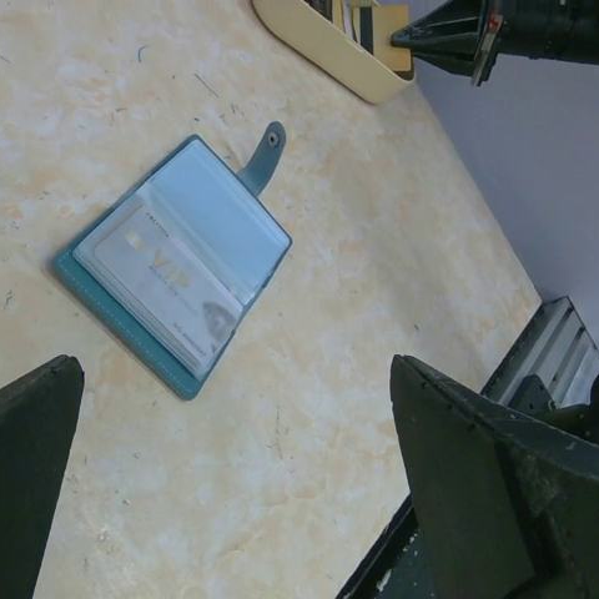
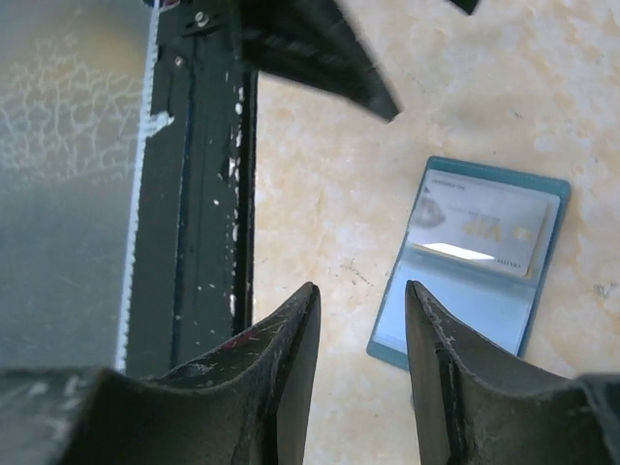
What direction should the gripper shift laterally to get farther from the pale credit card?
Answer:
left
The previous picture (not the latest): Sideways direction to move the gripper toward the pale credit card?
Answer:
left
